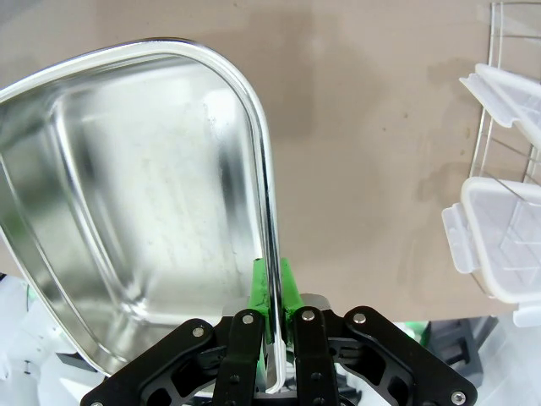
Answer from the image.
<question>Guess how far the spot at (289, 111) is from the lens. (Unit: mm) No need to be exact.</question>
<answer>286</answer>
<question>nearer the camera? the spot at (183, 345) or the spot at (304, 145)</question>
<answer>spot at (183, 345)</answer>
<question>Let me know the depth of the spot at (424, 359). (Unit: mm) No need to be exact.</question>
<answer>78</answer>
<question>Estimate the camera's range to the spot at (429, 270). (Unit: mm) No need to be exact.</question>
<answer>367</answer>
<question>Along the viewing direction, how far away is the spot at (319, 150) (mm)? No need to be exact.</question>
<answer>302</answer>
<question>From this vantage point, how far off is the spot at (355, 40) (mm)? No need to be exact.</question>
<answer>248</answer>
<question>Estimate the distance that separates the spot at (355, 40) and the spot at (304, 145). (Unit: mm) No need to be exact.</question>
<answer>116</answer>
